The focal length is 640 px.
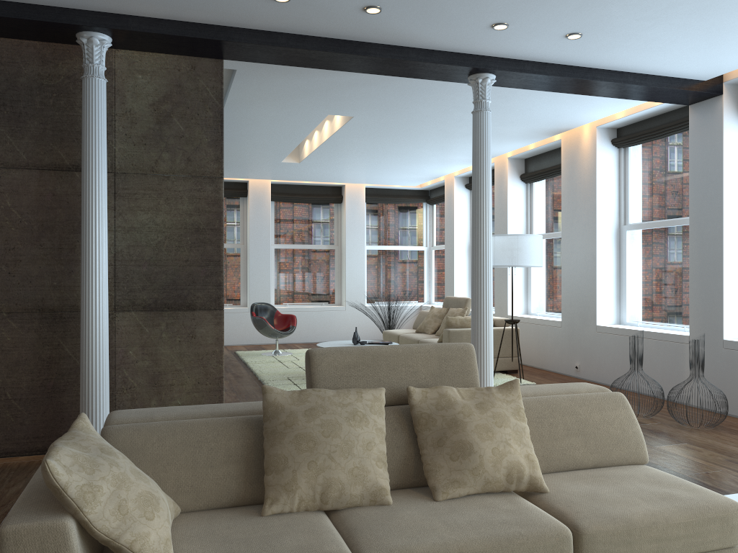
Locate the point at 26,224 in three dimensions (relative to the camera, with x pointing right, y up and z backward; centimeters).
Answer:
(-239, 36, -446)

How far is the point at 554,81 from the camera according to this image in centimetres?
537

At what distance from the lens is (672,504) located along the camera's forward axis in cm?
243

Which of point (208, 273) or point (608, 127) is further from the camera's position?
point (608, 127)

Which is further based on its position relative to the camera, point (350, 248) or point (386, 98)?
point (350, 248)

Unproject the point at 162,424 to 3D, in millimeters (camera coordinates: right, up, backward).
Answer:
(-793, -569, -2456)

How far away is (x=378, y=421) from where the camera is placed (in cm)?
255

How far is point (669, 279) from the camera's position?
684 centimetres

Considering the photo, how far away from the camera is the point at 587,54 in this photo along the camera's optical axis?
16.5 ft

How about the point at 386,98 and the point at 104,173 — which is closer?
the point at 104,173

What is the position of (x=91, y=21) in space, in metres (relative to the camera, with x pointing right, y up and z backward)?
(-1.82, 1.67, -4.19)

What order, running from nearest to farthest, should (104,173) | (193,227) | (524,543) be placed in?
(524,543), (104,173), (193,227)

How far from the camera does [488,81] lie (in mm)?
5204

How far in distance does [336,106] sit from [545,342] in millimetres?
4210

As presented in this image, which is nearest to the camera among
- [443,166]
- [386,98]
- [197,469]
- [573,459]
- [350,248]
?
[197,469]

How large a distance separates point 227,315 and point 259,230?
1652 millimetres

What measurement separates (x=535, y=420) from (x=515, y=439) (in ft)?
0.94

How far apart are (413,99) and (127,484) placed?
5.08 m

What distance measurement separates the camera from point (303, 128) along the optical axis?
7.53m

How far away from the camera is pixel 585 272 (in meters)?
7.67

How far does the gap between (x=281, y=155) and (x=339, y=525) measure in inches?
297

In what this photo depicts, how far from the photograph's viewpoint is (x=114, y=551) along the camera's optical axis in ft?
6.01

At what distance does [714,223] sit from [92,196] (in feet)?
17.3
